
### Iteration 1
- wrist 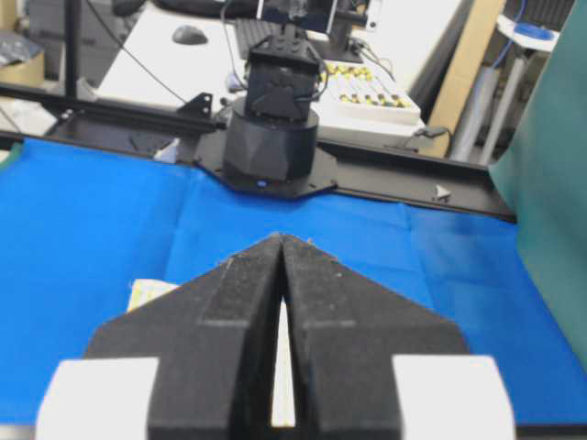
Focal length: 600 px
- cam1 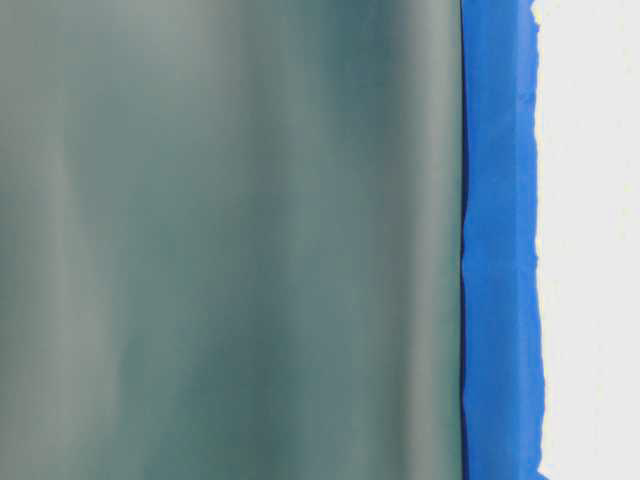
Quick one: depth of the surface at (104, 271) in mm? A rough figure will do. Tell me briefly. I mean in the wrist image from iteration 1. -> Somewhere near 547 millimetres.
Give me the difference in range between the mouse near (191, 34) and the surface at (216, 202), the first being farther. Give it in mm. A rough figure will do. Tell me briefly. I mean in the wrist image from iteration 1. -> 533 millimetres farther.

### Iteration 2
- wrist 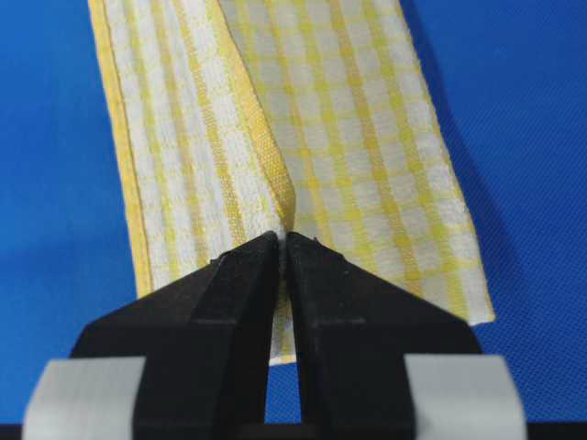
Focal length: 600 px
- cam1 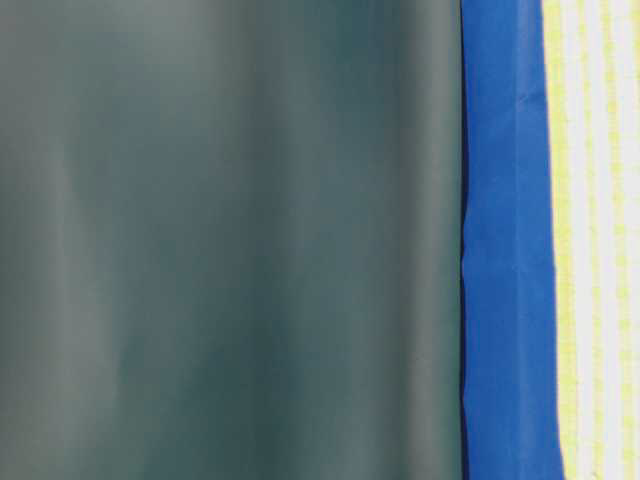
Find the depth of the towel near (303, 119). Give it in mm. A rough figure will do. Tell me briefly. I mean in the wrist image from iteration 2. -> The towel near (303, 119) sits about 234 millimetres away.
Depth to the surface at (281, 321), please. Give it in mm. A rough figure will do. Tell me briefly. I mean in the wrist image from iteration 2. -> The camera is 143 millimetres from the surface at (281, 321).
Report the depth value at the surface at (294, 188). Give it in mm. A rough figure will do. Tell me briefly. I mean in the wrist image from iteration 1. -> Approximately 718 millimetres.
